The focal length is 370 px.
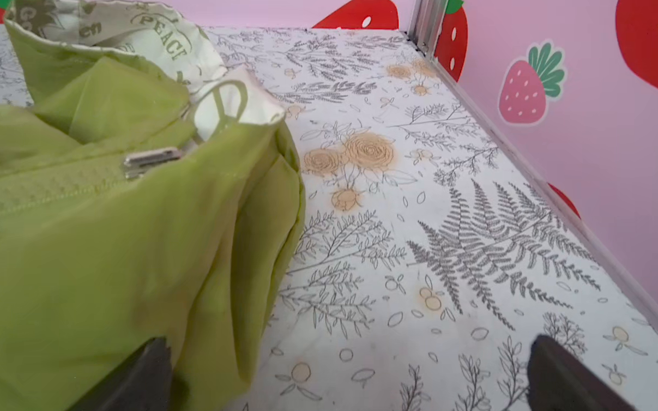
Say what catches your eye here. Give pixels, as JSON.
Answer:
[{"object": "silver slider", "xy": [151, 162]}]

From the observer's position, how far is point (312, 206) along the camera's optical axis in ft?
0.81

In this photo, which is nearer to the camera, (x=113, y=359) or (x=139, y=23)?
(x=113, y=359)

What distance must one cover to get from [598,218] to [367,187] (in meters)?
0.20

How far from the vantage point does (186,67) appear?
0.858 feet

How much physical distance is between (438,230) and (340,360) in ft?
0.34

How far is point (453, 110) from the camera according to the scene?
0.34m

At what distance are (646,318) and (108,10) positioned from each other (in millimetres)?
380

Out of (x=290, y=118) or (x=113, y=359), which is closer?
(x=113, y=359)

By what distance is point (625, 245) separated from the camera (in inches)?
11.12

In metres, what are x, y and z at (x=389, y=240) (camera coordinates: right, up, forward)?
(0.039, -0.019, 0.234)

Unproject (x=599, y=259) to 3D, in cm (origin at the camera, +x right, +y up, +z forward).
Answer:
(18.3, -3.3, 24.4)

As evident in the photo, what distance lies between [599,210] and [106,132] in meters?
0.35

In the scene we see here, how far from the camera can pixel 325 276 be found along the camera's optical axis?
21.4cm

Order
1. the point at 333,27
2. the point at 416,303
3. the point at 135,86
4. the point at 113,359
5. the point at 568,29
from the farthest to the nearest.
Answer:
the point at 333,27, the point at 568,29, the point at 416,303, the point at 135,86, the point at 113,359

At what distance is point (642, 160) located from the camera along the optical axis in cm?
26.1

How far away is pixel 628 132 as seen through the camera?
10.51 inches

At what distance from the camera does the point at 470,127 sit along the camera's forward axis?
0.33 meters
